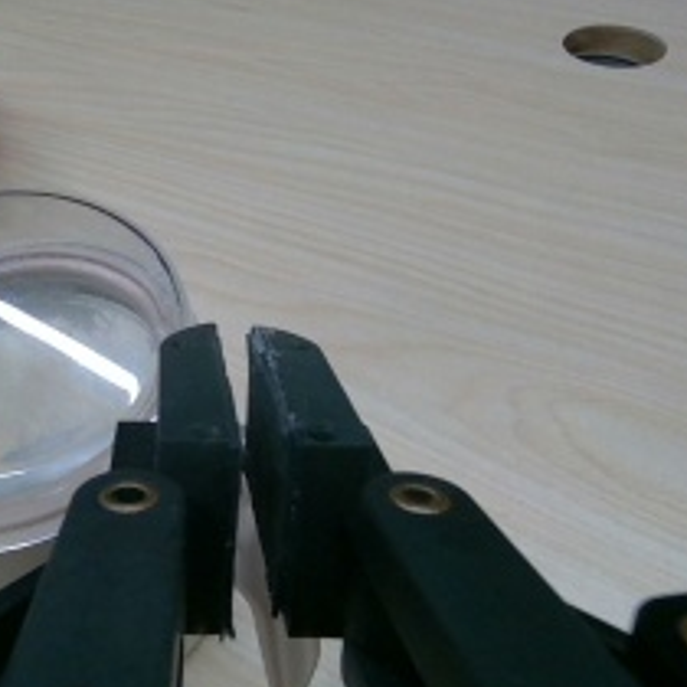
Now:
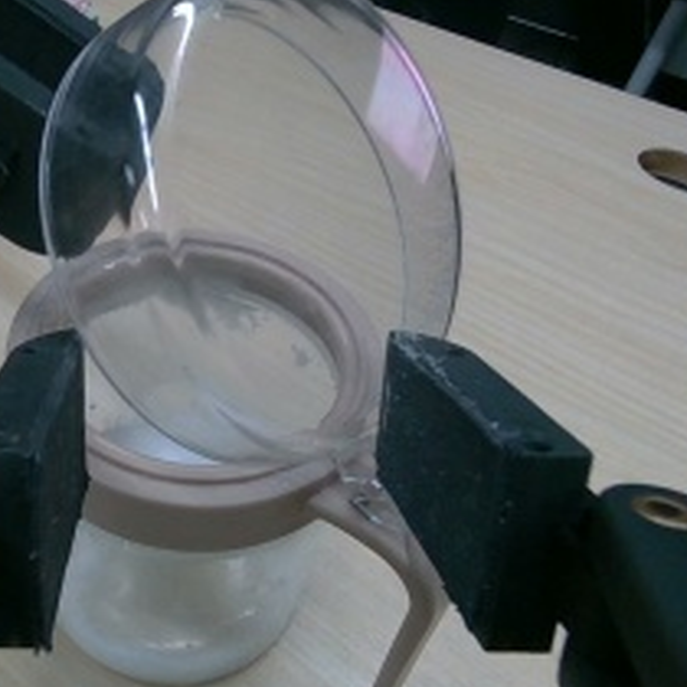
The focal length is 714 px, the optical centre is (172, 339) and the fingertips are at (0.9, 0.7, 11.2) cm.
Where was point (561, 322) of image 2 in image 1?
[487, 237]
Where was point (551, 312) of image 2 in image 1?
[476, 229]
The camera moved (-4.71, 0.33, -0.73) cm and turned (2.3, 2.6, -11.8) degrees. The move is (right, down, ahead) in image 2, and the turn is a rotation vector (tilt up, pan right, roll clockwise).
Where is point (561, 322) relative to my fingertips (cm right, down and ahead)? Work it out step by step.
In image 1: (487, 237)
Lens distortion: small
Without the rotation = (487, 237) rotated by (-2.3, -2.6, 11.8) degrees = (459, 329)
Disparity in x = 459 − 561 = -102 px
Pixels from centre = 459 − 172 = 287 px
Depth = (focal length × move right − pixels from centre × move ahead) / disparity = (714 × (-4.71) − 287 × (-0.73)) / (-102) = (-3362.94 − (-209.51)) / (-102) = -3153.43 / (-102) = 30.9 cm
Right of the camera ≈ 17.0 cm
Down from the camera ≈ -0.8 cm
From the fingertips = (right, down, depth) − fingertips = (17.0, -0.8, 30.9) − (0.9, 0.7, 11.2) = (16.1, -1.5, 19.7) cm
Would the fingertips close on that exact spot? no
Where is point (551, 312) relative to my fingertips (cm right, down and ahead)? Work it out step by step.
In image 1: (476, 229)
Lens distortion: small
Without the rotation = (476, 229) rotated by (-2.3, -2.6, 11.8) degrees = (450, 319)
Disparity in x = 450 − 551 = -101 px
Pixels from centre = 450 − 172 = 278 px
Depth = (focal length × move right − pixels from centre × move ahead) / disparity = (714 × (-4.71) − 278 × (-0.73)) / (-101) = (-3362.94 − (-202.94)) / (-101) = -3160 / (-101) = 31.3 cm
Right of the camera = (x − centre x) × depth / focal length = (551 − 172) × 31.3 / 714 = 16.6 cm
Down from the camera = (y − centre y) × depth / focal length = (312 − 339) × 31.3 / 714 = -1.2 cm
From the fingertips = (right, down, depth) − fingertips = (16.6, -1.2, 31.3) − (0.9, 0.7, 11.2) = (15.7, -1.9, 20.1) cm
Would the fingertips close on that exact spot? no
